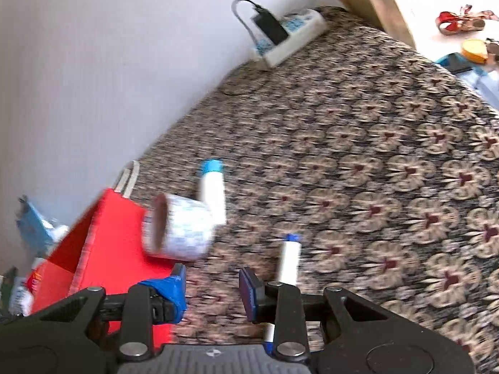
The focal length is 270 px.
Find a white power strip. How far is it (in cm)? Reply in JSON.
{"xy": [305, 26], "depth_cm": 38.5}
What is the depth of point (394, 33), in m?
0.301
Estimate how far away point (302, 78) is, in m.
0.369
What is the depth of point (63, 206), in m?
0.916
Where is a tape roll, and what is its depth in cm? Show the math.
Position in the image: (178, 226)
Endpoints: (172, 259), (183, 197)
Apparent size = √((183 − 172)² + (259 − 197)²) = 63 px
Actual size ≈ 7.4 cm
Distance = focal length × actual size / apparent size = 270 × 7.4 / 63 = 31.7 cm
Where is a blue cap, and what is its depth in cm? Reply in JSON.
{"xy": [214, 164], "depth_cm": 39.4}
